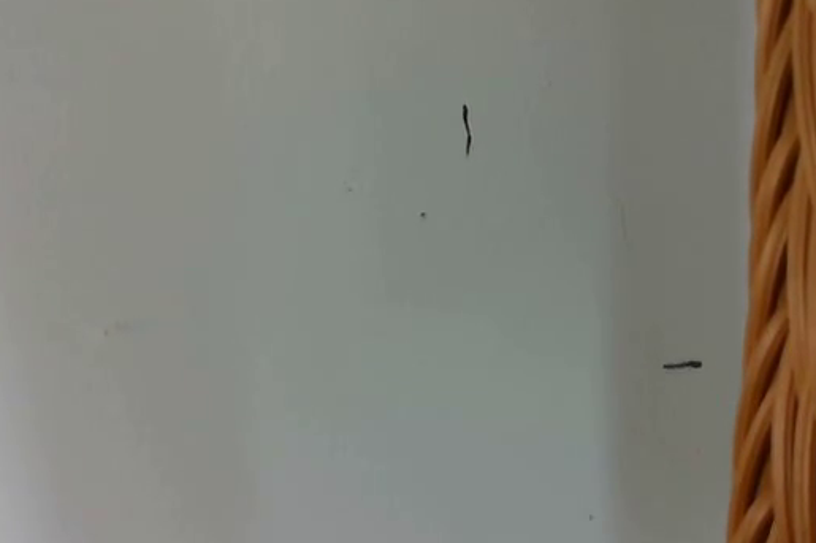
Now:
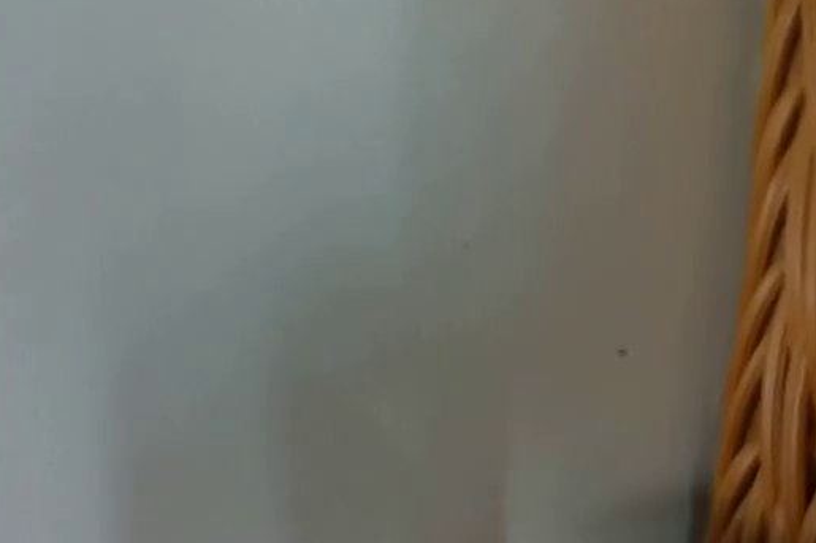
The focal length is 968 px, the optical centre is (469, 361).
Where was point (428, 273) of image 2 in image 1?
[239, 156]
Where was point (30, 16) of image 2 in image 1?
[50, 56]
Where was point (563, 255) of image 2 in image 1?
[308, 146]
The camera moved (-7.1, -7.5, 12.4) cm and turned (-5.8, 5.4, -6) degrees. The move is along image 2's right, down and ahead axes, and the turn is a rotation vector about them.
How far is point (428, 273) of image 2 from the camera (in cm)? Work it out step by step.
In image 1: (239, 156)
Lens distortion: small
Without the rotation = (239, 156) rotated by (5.8, -5.4, 6) degrees = (162, 15)
Parallax in x = 162 - 428 = -266 px
Pixels from centre = 162 - 469 = -307 px
Depth = (focal length * move right - pixels from centre * move ahead) / parallax = (968 * (-7.1) - (-307) * 12.4) / (-266) = (-6872.8 - (-3806.8)) / (-266) = -3066 / (-266) = 11.5 cm
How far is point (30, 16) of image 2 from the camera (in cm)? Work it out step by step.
In image 1: (50, 56)
Lens distortion: small
Without the rotation = (50, 56) rotated by (5.8, -5.4, 6) degrees = (-40, -125)
Parallax in y = -125 - 16 = -141 px
Pixels from centre = -125 - 361 = -486 px
Depth = (focal length * move down - pixels from centre * move ahead) / parallax = (968 * (-7.5) - (-486) * 12.4) / (-141) = (-7260 - (-6026.4)) / (-141) = -1233.6 / (-141) = 8.7 cm
